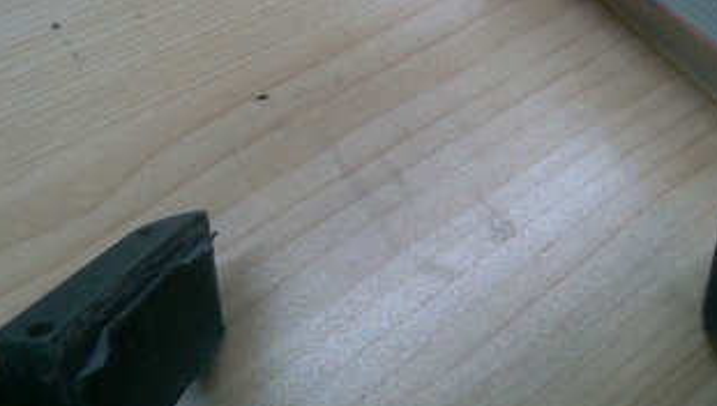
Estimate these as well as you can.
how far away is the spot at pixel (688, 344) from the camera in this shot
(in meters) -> Approx. 0.090 meters
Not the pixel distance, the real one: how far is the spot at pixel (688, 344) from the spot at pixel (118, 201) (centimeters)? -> Approx. 12.2 centimeters
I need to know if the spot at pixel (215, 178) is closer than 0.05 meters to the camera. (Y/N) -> N
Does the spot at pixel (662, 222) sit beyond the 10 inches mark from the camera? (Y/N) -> N
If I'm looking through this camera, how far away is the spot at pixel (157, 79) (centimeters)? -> Approx. 13.0 centimeters
